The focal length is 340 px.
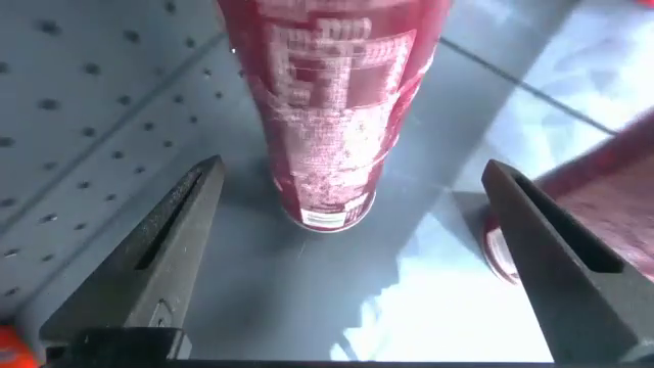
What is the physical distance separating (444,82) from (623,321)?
0.221 m

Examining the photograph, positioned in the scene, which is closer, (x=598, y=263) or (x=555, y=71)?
(x=598, y=263)

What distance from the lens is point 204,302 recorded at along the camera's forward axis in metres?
0.197

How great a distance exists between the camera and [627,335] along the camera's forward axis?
2.54 inches

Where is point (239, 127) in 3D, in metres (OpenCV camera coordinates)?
(-0.062, -0.043, 0.236)

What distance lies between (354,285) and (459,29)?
22.5 cm

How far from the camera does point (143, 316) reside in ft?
0.235

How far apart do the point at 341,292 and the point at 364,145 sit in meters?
0.123

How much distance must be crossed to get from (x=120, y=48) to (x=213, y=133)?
0.085 m

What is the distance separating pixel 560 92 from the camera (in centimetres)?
25.9

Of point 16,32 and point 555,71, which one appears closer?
point 16,32

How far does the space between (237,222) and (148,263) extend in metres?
0.131

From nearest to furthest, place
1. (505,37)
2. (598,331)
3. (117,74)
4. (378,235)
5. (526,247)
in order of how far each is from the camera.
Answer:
1. (598,331)
2. (526,247)
3. (117,74)
4. (378,235)
5. (505,37)

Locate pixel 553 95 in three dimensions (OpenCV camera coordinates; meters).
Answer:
(0.176, -0.071, 0.257)

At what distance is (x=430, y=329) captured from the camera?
0.627 feet

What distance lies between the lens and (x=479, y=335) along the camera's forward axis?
0.622 ft

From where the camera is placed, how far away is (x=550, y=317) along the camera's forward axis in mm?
87

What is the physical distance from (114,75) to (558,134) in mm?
287

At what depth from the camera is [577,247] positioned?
88 mm

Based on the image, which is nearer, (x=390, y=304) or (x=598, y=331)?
(x=598, y=331)

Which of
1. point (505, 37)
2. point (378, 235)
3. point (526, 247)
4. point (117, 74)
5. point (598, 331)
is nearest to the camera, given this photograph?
point (598, 331)

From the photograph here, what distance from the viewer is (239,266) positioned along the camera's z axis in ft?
0.669

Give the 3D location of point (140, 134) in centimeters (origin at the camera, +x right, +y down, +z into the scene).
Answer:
(-10.9, -3.1, 19.5)
